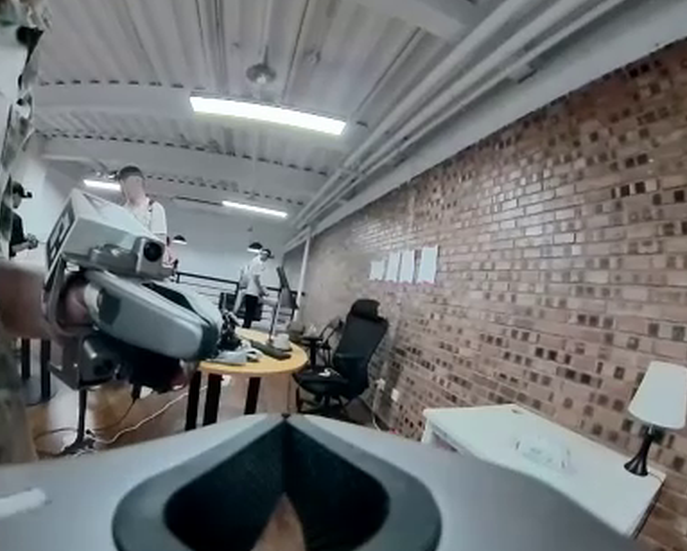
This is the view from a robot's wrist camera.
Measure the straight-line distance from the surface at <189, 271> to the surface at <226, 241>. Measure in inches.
Approximately 36.8 in.
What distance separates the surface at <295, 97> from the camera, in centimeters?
It's 226.8 cm away.
